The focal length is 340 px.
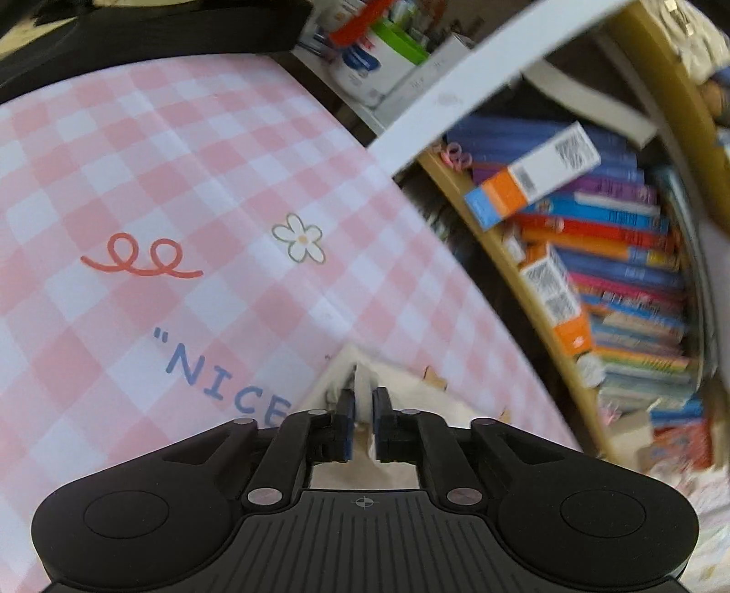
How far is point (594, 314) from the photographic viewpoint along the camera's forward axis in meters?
0.394

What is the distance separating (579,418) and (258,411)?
0.470m

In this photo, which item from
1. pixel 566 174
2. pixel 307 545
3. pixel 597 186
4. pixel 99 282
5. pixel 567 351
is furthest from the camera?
pixel 567 351

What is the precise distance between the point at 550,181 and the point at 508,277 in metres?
0.129

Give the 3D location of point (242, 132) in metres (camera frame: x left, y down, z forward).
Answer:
(0.110, -0.157, 0.258)

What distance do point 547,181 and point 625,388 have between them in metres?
0.378

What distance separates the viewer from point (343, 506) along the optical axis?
0.184 ft

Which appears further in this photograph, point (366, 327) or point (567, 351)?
point (567, 351)

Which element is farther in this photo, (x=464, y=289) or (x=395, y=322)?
(x=464, y=289)

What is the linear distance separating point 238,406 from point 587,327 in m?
0.412

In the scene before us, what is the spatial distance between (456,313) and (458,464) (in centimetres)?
27.5

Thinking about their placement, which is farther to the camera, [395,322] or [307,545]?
[395,322]

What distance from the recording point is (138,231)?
16.1cm

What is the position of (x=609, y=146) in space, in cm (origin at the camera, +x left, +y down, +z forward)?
(-28.0, -18.7, 28.0)

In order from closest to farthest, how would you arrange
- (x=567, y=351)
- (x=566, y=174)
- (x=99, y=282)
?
(x=99, y=282) → (x=566, y=174) → (x=567, y=351)

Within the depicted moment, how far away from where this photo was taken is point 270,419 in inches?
6.58

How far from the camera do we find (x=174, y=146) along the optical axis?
0.204 metres

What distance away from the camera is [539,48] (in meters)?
0.198

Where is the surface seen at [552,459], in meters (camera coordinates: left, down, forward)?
(-0.047, 0.037, 0.069)

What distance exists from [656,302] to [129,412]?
55.2 cm

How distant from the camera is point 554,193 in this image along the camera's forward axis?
342 mm

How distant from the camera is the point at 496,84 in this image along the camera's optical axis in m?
0.236

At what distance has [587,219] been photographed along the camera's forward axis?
0.338 m
